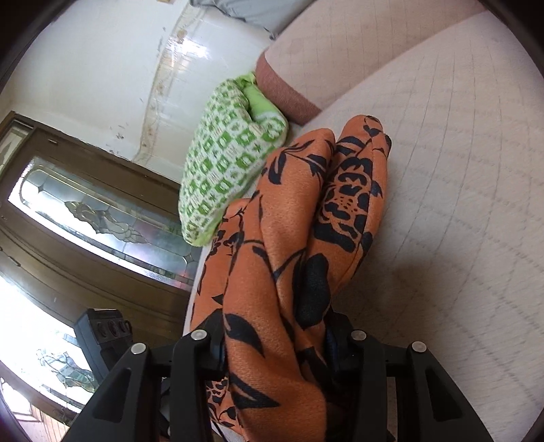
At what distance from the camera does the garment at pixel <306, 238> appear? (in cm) 8.3cm.
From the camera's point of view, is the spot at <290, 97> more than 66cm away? No.
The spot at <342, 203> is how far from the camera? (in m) 0.092m.
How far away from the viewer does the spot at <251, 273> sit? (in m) 0.075m.
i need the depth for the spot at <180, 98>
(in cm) 74.1cm.
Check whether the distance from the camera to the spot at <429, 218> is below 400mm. Yes.
